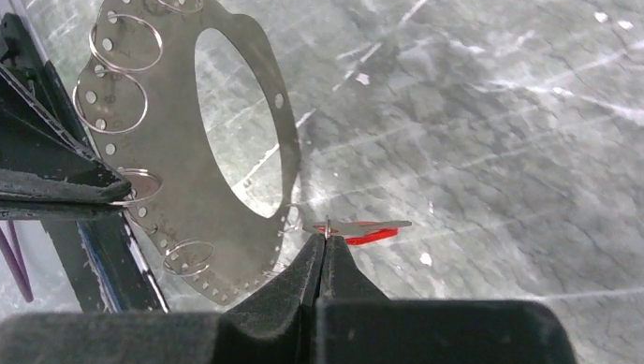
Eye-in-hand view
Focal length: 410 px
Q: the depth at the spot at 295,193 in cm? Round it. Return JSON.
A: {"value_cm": 28}
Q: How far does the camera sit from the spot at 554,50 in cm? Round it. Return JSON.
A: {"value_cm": 19}
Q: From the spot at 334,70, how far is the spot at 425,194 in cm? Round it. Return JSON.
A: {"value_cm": 10}
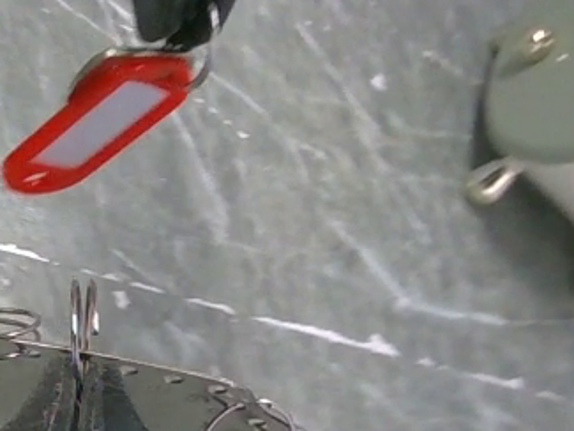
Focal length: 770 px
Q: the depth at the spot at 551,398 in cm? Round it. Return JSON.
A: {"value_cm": 53}
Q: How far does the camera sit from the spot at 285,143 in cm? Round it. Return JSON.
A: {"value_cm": 44}
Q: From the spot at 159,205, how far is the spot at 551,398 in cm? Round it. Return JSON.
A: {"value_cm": 31}
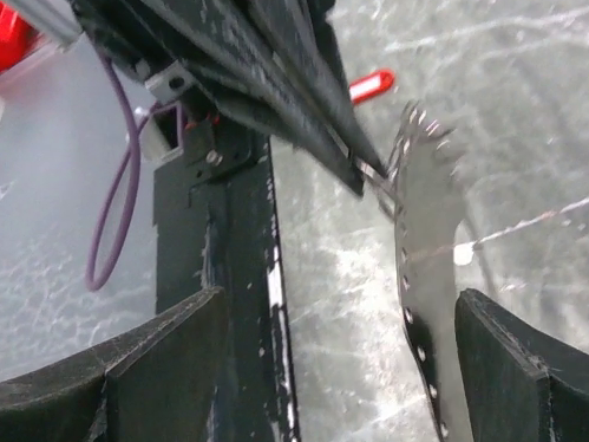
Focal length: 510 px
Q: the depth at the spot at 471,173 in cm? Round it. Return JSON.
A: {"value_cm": 33}
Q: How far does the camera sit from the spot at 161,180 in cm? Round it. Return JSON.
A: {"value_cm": 50}
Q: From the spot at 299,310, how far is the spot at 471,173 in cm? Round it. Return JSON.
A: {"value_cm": 15}
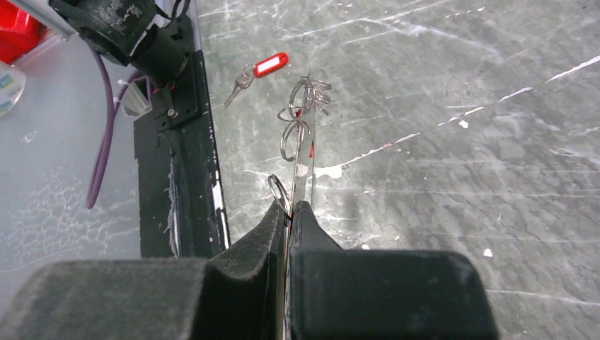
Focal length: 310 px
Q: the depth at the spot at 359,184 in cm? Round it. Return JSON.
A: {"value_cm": 29}
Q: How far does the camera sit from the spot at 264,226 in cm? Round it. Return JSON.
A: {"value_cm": 11}
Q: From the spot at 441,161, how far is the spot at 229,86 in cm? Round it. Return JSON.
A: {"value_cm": 28}
